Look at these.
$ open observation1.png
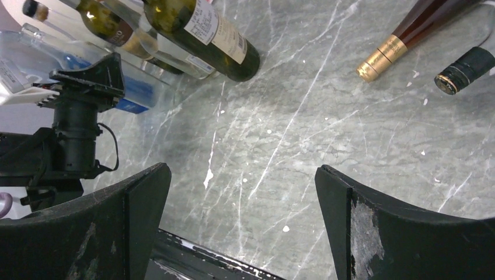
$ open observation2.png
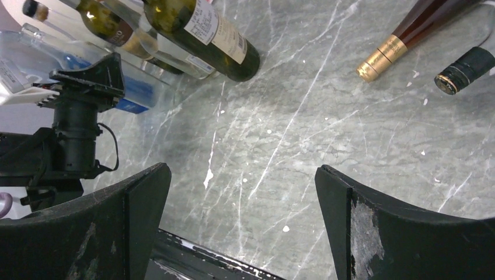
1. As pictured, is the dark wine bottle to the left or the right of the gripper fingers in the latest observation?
right
